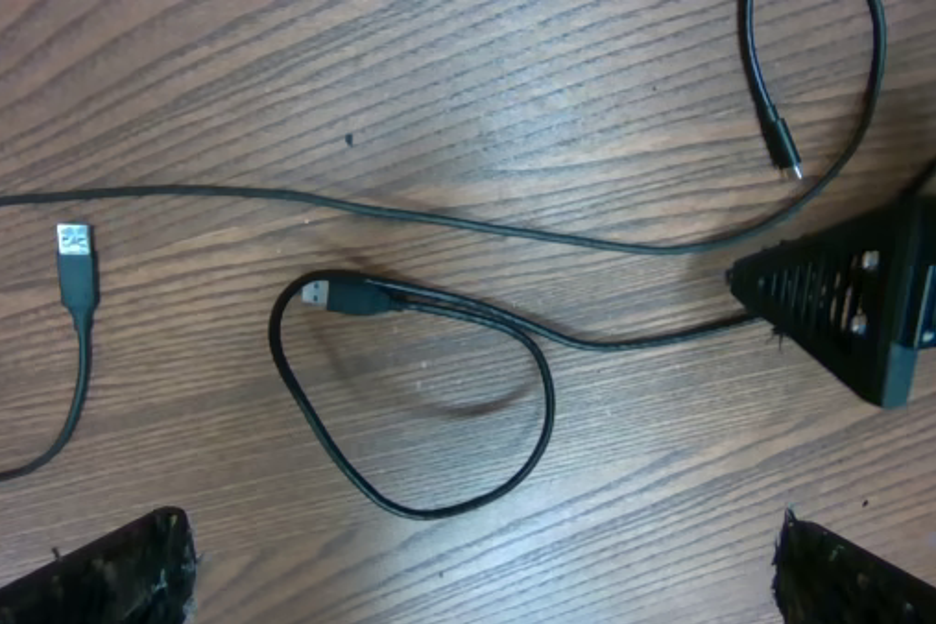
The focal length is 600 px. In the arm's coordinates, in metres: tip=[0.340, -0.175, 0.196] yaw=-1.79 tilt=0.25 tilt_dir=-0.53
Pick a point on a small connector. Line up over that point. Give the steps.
Small connector: at (348, 296)
Where the gripper would land: (461, 311)
Gap right in the picture ≈ -0.053 m
Gap up in the picture ≈ 0.009 m
Picture right, in the arm's axes = (cos(yaw), sin(yaw)) = (cos(-1.79), sin(-1.79)) = (-0.217, -0.976)
Picture up, in the arm's axes = (-sin(yaw), cos(yaw)) = (0.976, -0.217)
Move = gap right * picture right + gap up * picture up = -0.053 * (-0.217, -0.976) + 0.009 * (0.976, -0.217) = (0.020, 0.050) m
Goal = tip + move = (0.340, -0.175) + (0.020, 0.050) = (0.360, -0.125) m
Length of the move = sqrt(0.020^2 + 0.050^2) = 0.054 m
Lined up before moving (within 0.02 m)? 0.054 >= 0.02, so no
